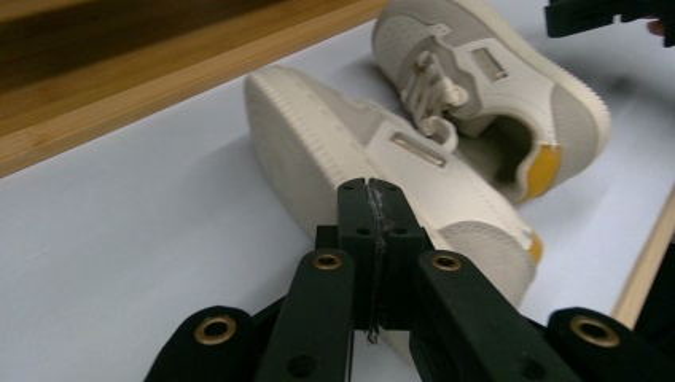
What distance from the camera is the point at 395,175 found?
13.0cm

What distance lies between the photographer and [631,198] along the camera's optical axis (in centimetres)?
22.4

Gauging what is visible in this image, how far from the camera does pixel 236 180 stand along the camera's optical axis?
20.3 cm

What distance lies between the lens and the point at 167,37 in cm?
27.4

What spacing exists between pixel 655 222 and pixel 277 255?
0.759ft

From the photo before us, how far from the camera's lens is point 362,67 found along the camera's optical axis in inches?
11.05

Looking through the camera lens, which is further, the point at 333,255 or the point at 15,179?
the point at 15,179

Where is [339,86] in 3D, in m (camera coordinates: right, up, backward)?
(0.002, 0.080, -0.263)

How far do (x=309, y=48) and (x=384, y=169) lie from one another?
19.9 centimetres

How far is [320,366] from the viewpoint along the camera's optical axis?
1.89 inches

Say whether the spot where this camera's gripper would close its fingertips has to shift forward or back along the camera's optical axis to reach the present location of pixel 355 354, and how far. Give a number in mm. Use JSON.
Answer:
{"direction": "forward", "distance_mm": 40}

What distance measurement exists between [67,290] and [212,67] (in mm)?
167

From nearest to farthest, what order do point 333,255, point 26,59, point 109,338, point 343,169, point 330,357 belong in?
point 330,357 → point 333,255 → point 343,169 → point 109,338 → point 26,59

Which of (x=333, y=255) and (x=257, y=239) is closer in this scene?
(x=333, y=255)

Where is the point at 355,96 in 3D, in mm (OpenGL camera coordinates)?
(14, 71, -259)

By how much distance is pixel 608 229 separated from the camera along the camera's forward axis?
0.21 metres

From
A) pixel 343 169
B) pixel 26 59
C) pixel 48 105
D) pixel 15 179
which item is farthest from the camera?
pixel 26 59

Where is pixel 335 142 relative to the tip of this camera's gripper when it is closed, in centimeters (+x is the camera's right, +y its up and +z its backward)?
(-1.1, 2.6, -2.0)

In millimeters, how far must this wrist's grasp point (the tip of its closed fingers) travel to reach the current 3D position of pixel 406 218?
29

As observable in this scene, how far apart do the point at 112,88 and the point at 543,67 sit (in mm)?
270

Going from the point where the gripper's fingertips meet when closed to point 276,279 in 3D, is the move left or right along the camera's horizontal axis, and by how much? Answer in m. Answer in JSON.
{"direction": "left", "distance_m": 0.040}

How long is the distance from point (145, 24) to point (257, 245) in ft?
0.74

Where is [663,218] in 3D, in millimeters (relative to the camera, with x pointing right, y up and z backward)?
(204, -17, -215)

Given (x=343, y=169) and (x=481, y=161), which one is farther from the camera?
(x=481, y=161)

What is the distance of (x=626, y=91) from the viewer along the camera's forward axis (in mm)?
294

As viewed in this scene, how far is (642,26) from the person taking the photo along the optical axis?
0.37 meters

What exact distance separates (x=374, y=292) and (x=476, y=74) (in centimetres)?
15.5
